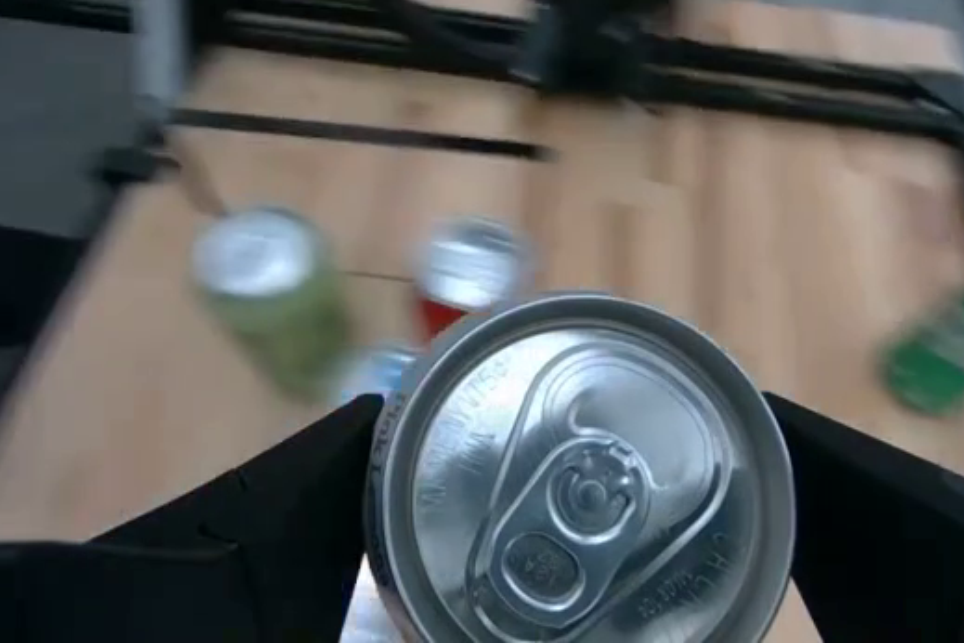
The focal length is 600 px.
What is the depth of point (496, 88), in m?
0.580
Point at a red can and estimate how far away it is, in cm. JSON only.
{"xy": [476, 261], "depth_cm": 28.3}
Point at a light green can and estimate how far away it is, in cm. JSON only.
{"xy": [266, 274], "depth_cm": 27.7}
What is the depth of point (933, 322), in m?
0.394
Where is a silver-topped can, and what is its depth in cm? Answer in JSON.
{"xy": [580, 521], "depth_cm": 7.9}
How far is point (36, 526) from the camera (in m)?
0.367
